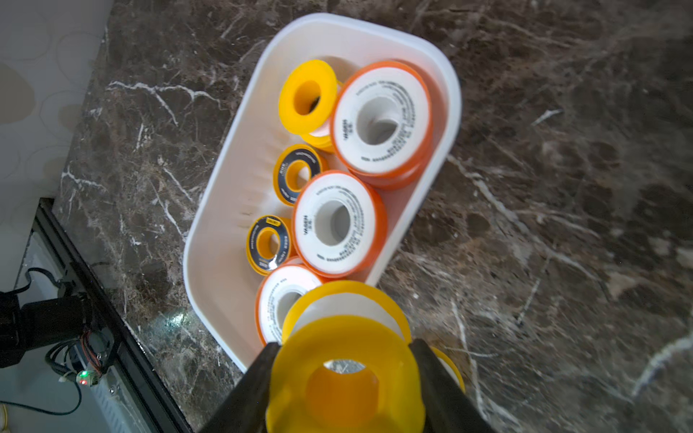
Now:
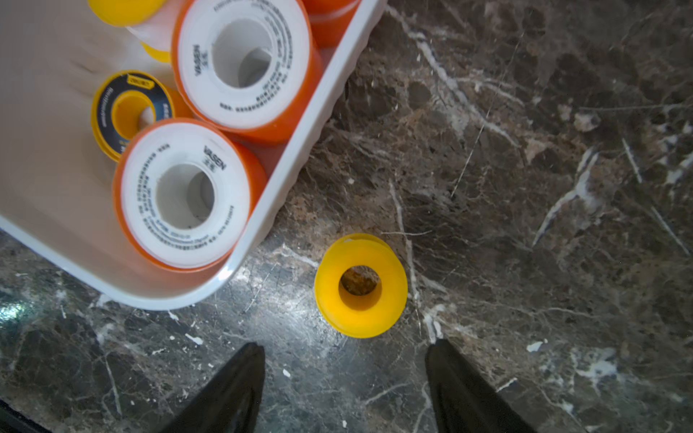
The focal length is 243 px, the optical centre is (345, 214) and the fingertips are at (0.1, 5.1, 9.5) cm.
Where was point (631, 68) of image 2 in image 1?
out of view
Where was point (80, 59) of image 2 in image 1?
[244, 210]
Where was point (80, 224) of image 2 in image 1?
[236, 318]
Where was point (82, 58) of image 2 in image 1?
[245, 209]
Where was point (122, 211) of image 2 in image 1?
[258, 316]
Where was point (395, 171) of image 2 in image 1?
[457, 292]
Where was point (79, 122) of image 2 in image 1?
[238, 244]
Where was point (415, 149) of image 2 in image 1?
[476, 273]
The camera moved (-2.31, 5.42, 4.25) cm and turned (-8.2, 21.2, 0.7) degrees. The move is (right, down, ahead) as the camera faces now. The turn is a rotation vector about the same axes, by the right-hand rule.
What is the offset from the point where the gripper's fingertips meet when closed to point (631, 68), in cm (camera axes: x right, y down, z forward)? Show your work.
In image 1: out of view, so can't triangulate
Depth ≈ 15.7 cm
Right of the camera ≈ 18.6 cm
Down from the camera ≈ -8.9 cm
Offset = (right, down, depth) - fingertips = (18.6, -8.9, 15.7) - (0.1, 5.1, 9.5) = (18.5, -14.0, 6.2) cm
Would closing now pinch that exact spot? no
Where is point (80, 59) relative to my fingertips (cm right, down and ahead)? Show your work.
In image 1: (244, 210)
Lens distortion: small, but non-square pixels can throw off triangulation
Depth ≈ 14.9 cm
Right of the camera ≈ -16.3 cm
Down from the camera ≈ -8.9 cm
Offset = (right, down, depth) - fingertips = (-16.3, -8.9, 14.9) - (0.1, 5.1, 9.5) = (-16.4, -14.0, 5.4) cm
Would closing now pinch that exact spot? no
